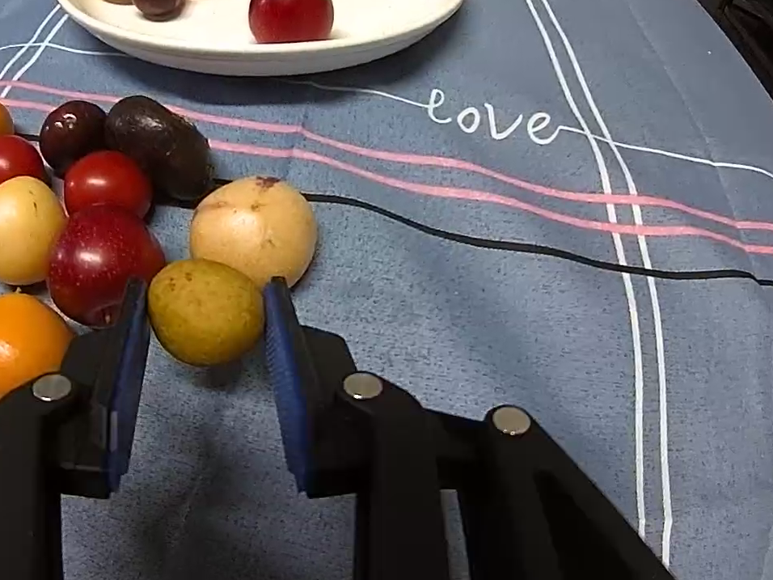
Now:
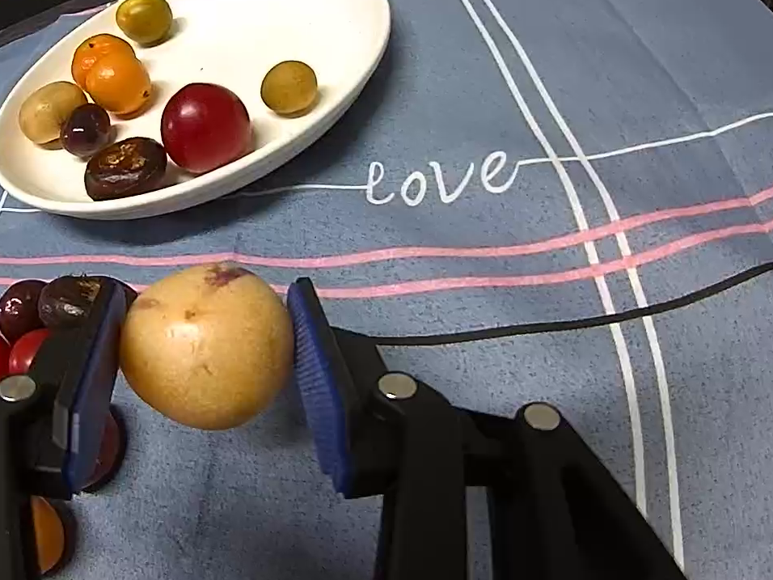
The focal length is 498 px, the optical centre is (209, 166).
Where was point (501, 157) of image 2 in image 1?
[545, 118]
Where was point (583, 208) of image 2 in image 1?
[609, 176]
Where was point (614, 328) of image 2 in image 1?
[625, 276]
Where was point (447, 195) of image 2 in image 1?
[497, 132]
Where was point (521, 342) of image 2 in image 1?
[554, 262]
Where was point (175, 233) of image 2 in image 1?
[240, 98]
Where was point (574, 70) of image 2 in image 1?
[610, 77]
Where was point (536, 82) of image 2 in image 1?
[578, 74]
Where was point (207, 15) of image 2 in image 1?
out of view
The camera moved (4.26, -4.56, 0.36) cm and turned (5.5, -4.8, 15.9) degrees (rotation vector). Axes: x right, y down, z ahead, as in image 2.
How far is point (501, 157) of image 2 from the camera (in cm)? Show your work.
Match in image 1: (545, 118)
Lens distortion: too large to triangulate
Depth ≈ 18.2 cm
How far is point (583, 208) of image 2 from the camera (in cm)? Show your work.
Match in image 1: (609, 176)
Lens distortion: too large to triangulate
Depth ≈ 14.8 cm
